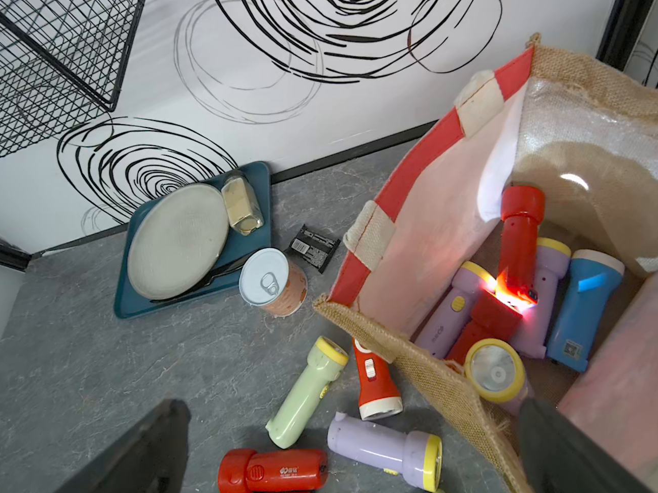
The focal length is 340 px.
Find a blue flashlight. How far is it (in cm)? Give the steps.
Position in the image: (584, 309)
Edge pixels: (558, 362), (603, 253)
Apparent size = sqrt((603 - 558)**2 + (362 - 253)**2) = 118 px
Real size ~ 11.4 cm
Distance from the camera = focal length * real size / apparent size = 340 * 11.4 / 118 = 32.8 cm
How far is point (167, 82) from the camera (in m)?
0.485
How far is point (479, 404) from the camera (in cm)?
17.2
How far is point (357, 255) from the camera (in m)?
0.236
